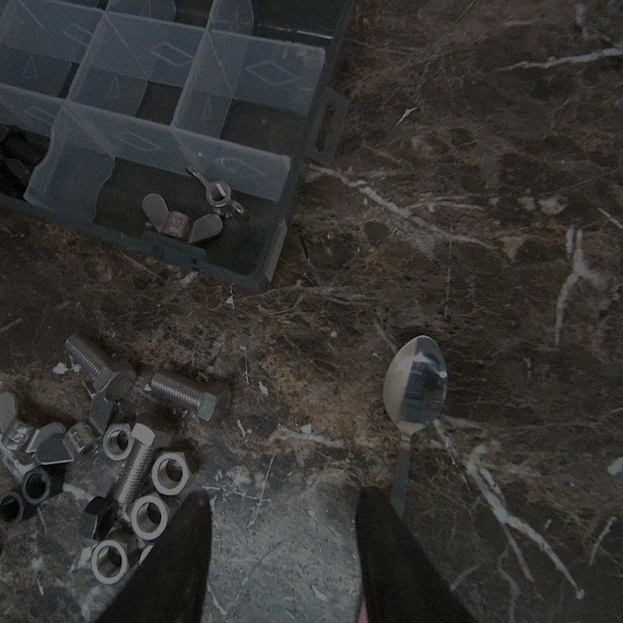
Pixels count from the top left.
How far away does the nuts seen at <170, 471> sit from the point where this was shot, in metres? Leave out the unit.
0.226
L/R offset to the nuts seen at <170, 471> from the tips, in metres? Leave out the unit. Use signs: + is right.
-0.073
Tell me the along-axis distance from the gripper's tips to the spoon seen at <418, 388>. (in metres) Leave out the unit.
0.094
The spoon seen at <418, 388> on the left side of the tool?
No.
